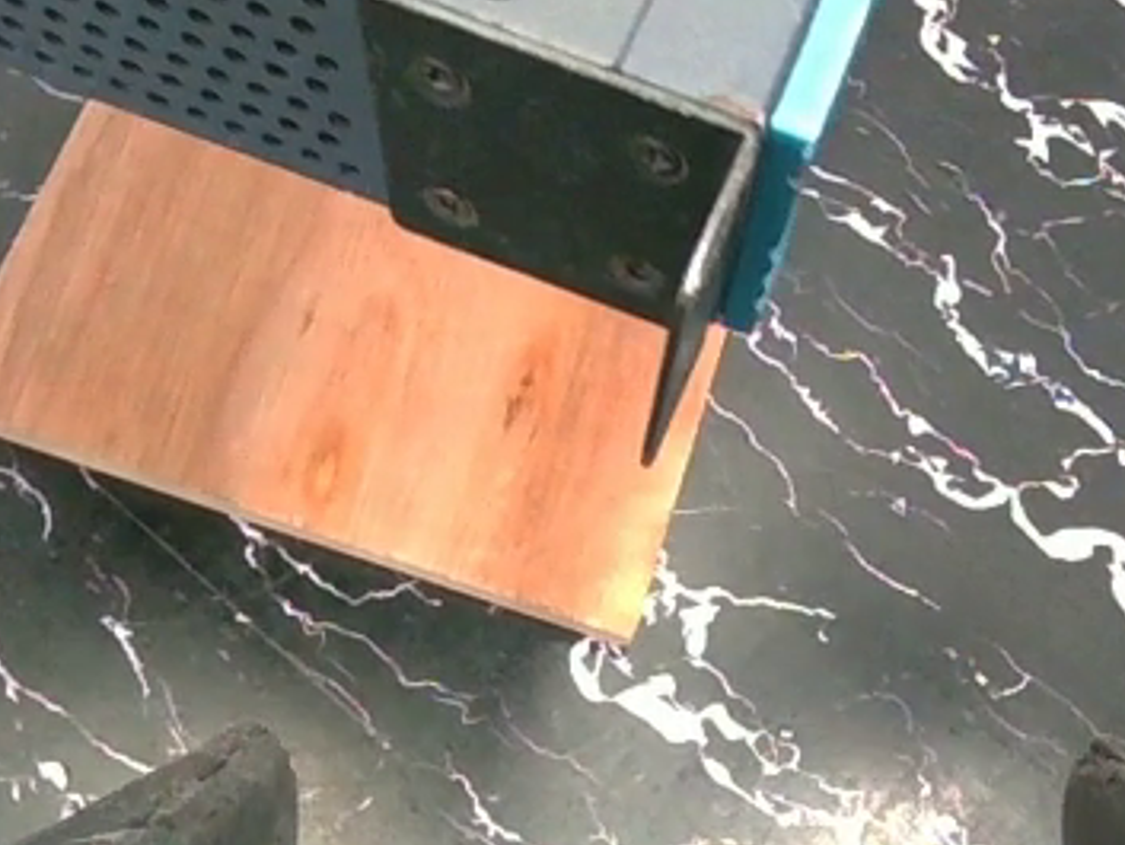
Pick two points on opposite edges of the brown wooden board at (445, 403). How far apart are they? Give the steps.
Real span ≈ 22.0 cm
Edge pixels: (10, 258), (682, 482)
Span in pixels = √((682 − 10)² + (482 − 258)²) = 708 px
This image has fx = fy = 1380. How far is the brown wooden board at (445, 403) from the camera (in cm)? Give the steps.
Depth = focal length × real span / span in pixels = 1380 × 22.0 / 708 = 42.9 cm
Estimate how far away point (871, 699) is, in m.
0.463
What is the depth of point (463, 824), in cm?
42.1
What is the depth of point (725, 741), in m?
0.447
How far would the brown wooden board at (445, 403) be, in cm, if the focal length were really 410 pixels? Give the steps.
Depth = focal length × real span / span in pixels = 410 × 22.0 / 708 = 12.7 cm
